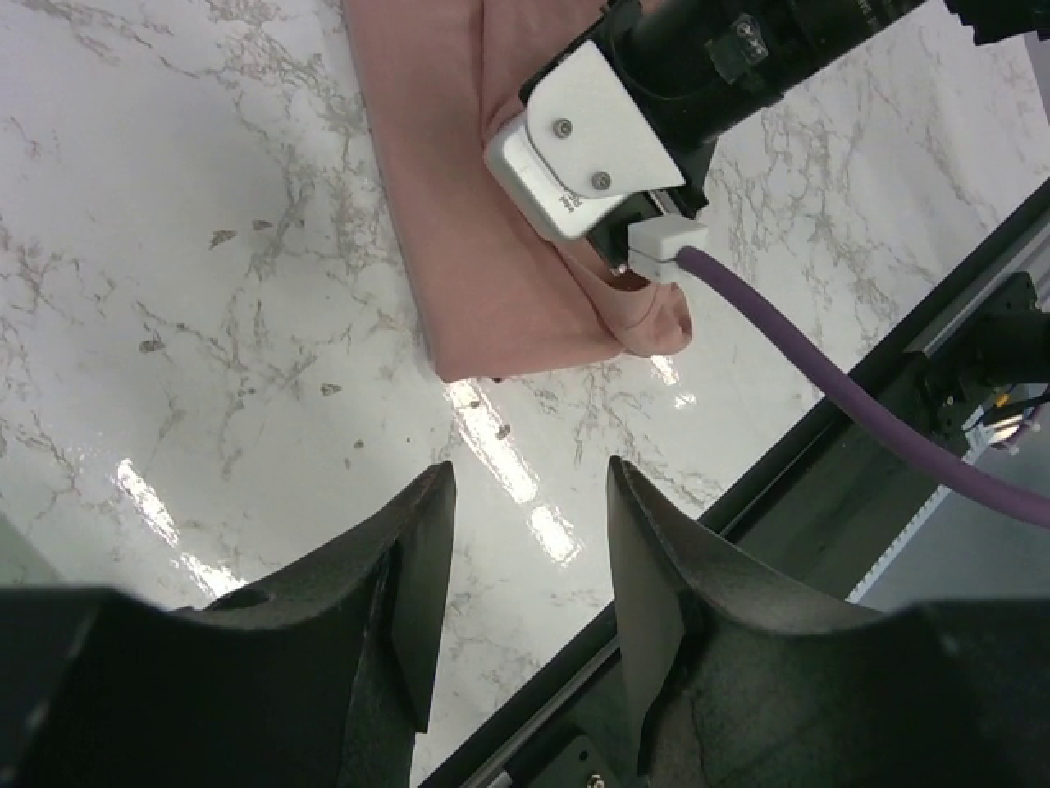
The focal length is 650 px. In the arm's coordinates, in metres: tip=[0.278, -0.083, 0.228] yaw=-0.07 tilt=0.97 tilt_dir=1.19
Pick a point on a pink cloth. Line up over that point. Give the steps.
Pink cloth: at (512, 302)
Spot straight below the gripper: (362, 439)
Offset right in the picture ≈ 0.074 m
Offset up in the picture ≈ 0.074 m
Picture right, in the arm's axes = (cos(yaw), sin(yaw)) = (cos(-0.07), sin(-0.07)) = (0.998, -0.070)
Picture up, in the arm's axes = (-sin(yaw), cos(yaw)) = (0.070, 0.998)
Move = offset right × picture right + offset up × picture up = 0.074 × (0.998, -0.070) + 0.074 × (0.070, 0.998) = (0.079, 0.069) m
Target = tip + move = (0.278, -0.083) + (0.079, 0.069) = (0.357, -0.014) m
Length of the move = √(0.079² + 0.069²) = 0.105 m
Lined up before moving (within 0.02 m)? 0.105 ≥ 0.02, so no
